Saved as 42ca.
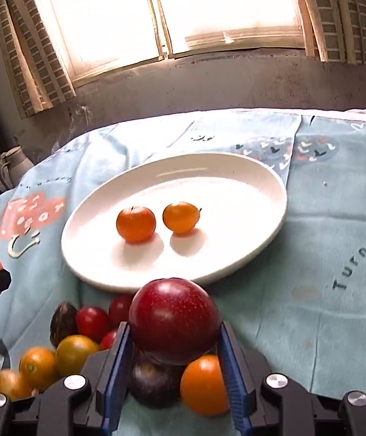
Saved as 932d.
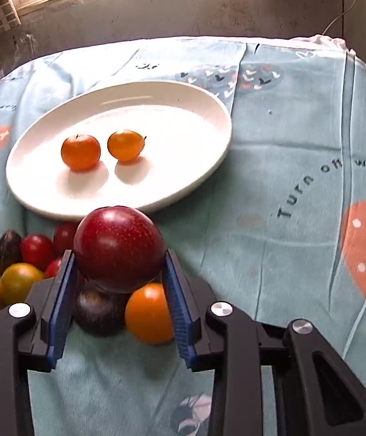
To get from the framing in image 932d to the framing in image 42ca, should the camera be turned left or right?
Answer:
left
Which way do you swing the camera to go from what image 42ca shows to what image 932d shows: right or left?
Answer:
right
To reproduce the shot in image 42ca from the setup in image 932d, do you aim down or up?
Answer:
up
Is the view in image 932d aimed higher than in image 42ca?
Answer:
no
